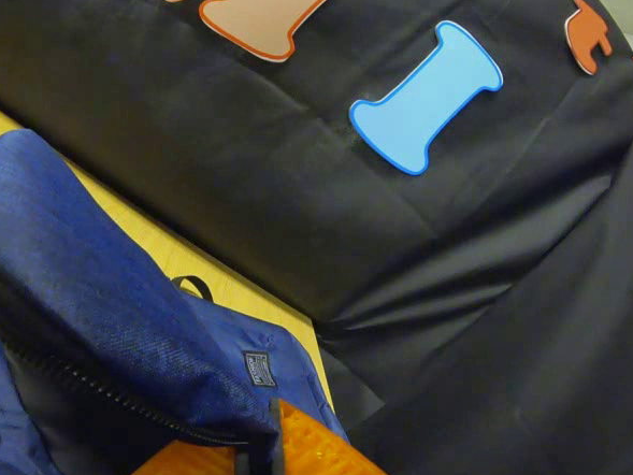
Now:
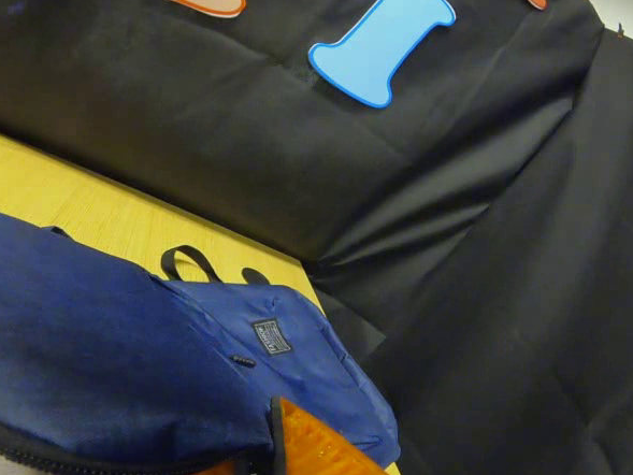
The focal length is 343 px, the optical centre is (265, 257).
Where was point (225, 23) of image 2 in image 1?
[272, 67]
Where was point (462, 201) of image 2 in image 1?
[485, 277]
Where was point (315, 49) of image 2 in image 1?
[357, 106]
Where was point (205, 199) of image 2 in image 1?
[227, 243]
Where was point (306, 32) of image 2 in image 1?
[351, 86]
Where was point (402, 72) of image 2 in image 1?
[441, 138]
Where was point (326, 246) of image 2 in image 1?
[339, 309]
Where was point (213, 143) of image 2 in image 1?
[243, 189]
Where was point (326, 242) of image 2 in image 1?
[340, 305]
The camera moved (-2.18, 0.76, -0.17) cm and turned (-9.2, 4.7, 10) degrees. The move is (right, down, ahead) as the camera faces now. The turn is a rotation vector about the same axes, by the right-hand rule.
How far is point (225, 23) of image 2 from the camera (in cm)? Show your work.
Same point in image 1: (272, 67)
Lens distortion: too large to triangulate
Estimated depth ≈ 34.3 cm
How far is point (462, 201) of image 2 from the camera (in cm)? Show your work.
Same point in image 1: (485, 277)
Lens distortion: too large to triangulate
Estimated depth ≈ 63.0 cm
